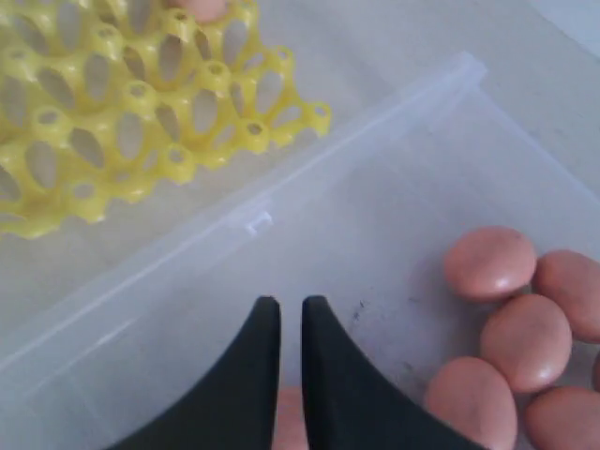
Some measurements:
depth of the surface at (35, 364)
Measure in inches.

approx. 9.0 in

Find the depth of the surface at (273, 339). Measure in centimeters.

approx. 9.4 cm

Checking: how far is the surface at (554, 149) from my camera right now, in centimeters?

approx. 39.3 cm

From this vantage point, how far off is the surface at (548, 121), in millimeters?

approx. 409 mm

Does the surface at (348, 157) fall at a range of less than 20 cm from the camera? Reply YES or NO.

NO

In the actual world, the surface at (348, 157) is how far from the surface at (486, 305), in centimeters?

approx. 13.7 cm

